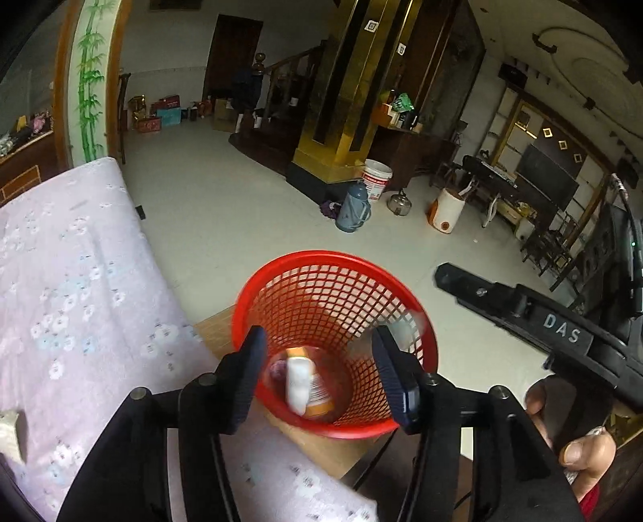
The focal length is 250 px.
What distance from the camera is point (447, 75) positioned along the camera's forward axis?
253.8 centimetres

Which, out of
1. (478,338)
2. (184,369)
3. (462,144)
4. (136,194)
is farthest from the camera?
(462,144)

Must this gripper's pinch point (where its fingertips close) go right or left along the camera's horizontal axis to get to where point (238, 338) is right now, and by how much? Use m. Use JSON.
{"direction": "left", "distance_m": 0.066}

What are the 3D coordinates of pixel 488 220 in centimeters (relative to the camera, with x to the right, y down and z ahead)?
(233.2, -64.5, 281.3)

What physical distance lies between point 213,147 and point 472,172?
322.1 centimetres

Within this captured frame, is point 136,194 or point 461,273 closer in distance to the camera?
point 461,273

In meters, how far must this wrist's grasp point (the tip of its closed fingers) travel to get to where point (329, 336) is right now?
0.238

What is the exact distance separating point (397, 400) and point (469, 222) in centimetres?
339.8

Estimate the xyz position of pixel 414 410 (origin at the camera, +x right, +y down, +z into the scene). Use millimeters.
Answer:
(32, 48, 69)

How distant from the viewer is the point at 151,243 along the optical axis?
1242 millimetres

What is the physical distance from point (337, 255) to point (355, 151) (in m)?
1.830

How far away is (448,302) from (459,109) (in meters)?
3.920

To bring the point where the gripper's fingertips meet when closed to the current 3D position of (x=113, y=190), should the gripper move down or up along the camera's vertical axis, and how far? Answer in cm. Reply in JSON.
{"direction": "up", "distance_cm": 18.2}

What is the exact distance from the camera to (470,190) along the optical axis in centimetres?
301.1

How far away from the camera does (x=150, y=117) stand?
2.668m

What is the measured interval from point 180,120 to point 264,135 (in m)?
1.932

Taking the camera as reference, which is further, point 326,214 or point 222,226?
point 326,214

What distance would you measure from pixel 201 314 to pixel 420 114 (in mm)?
2863

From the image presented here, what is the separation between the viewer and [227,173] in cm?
206.4

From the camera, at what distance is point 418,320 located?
0.263 m

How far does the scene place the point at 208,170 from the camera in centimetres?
202.5

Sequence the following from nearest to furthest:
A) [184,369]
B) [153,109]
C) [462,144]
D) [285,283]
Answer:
[184,369], [285,283], [153,109], [462,144]

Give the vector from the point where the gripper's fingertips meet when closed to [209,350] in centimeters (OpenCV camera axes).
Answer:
(-10.2, 4.2, 7.3)

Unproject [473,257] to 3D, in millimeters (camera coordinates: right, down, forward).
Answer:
(1517, -94, 2118)

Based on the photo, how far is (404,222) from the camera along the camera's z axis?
2.188 m

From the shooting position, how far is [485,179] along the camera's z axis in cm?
248.3

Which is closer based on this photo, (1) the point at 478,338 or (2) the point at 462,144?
(1) the point at 478,338
